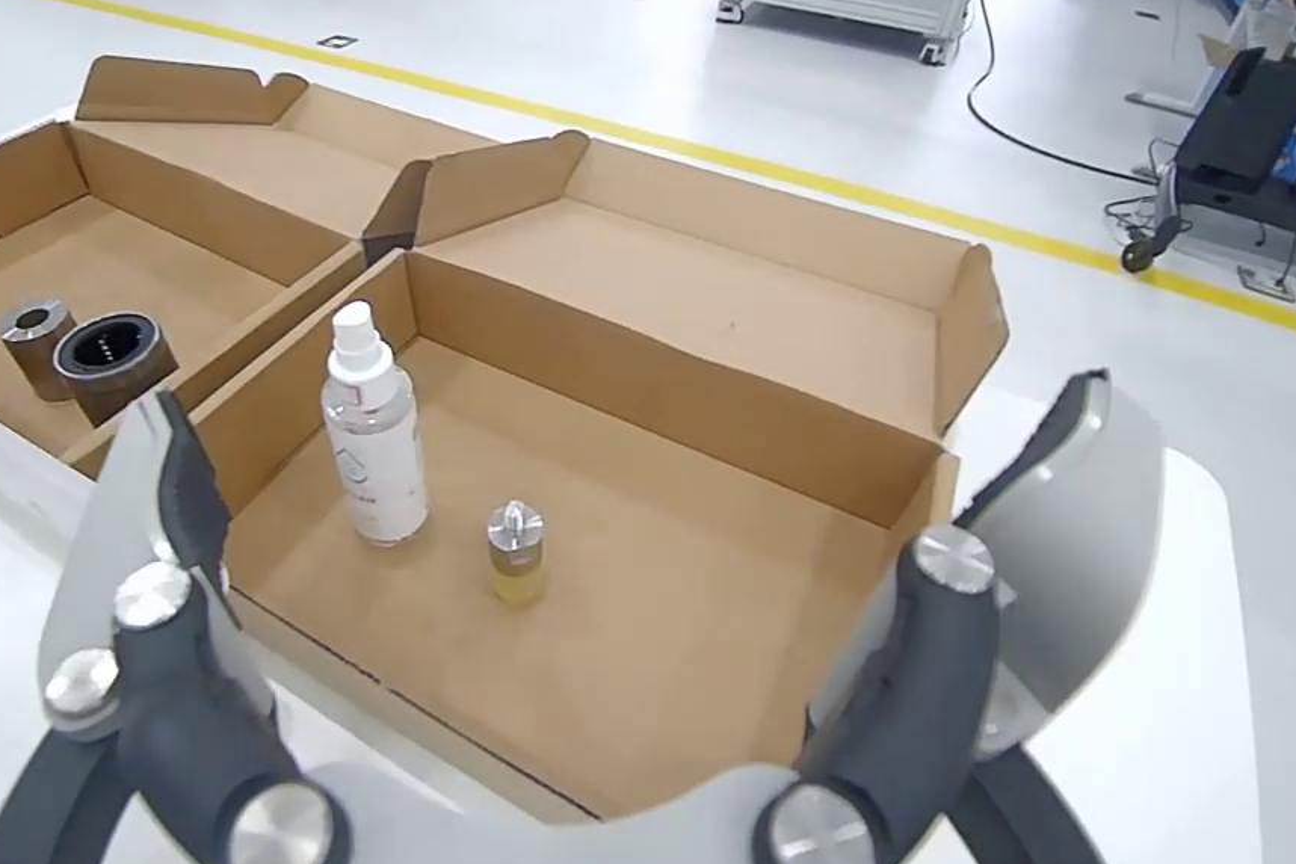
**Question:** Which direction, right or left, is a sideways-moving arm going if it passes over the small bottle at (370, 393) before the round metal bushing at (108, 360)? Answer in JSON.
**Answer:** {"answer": "left"}

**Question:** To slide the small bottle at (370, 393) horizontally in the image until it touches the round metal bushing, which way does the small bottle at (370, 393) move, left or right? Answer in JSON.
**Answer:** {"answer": "left"}

